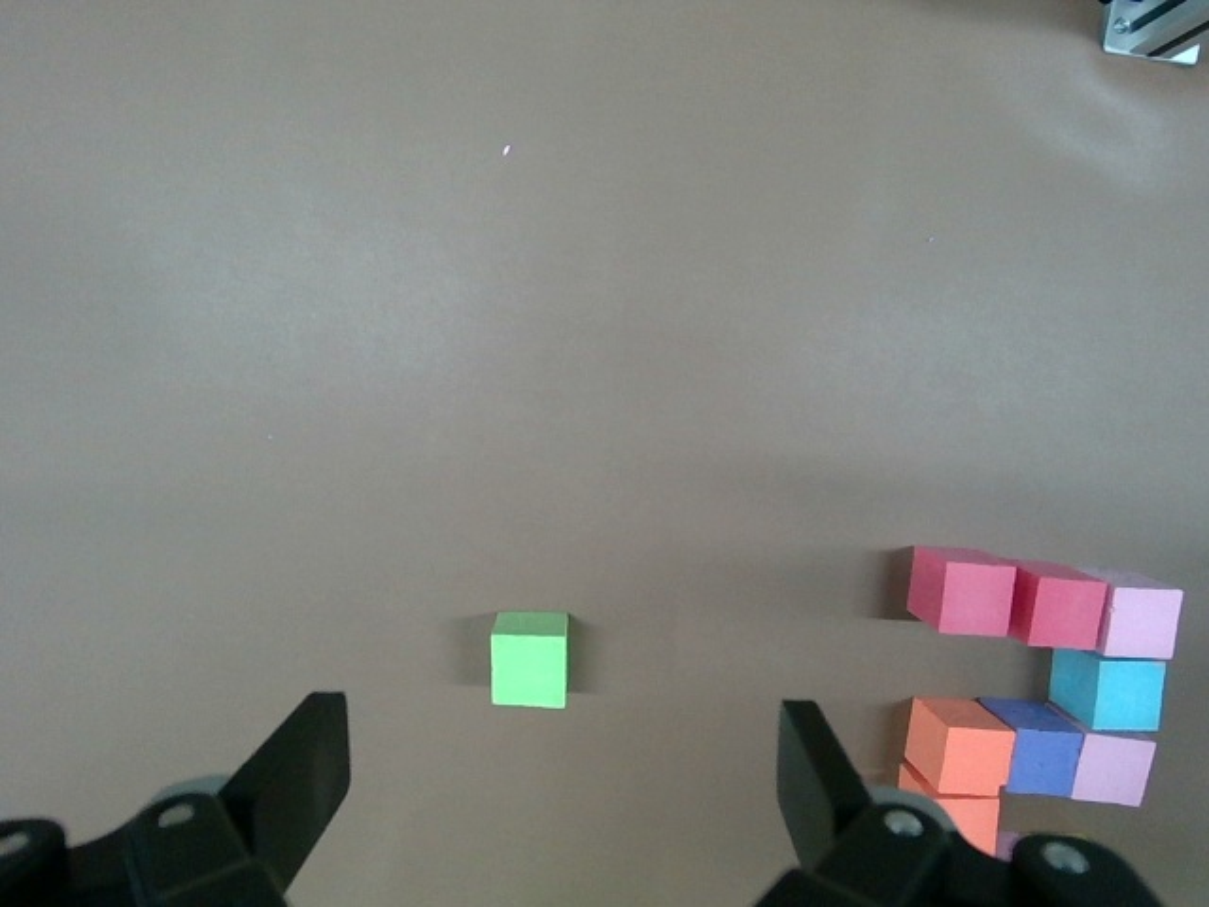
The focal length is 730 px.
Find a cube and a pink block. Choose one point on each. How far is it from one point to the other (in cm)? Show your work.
Cube: pixel (526, 637), depth ≈ 57.8 cm
Pink block: pixel (1060, 599), depth ≈ 58.7 cm
Gap in the image plane ≈ 43.1 cm
Depth gap = 58.7 - 57.8 = 0.9 cm
Distance = √(gap in the image plane² + depth gap²) = √(43.1² + 0.9²) = 43.1 cm
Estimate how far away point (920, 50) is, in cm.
59.6
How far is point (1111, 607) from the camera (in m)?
0.59
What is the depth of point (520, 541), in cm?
62.9
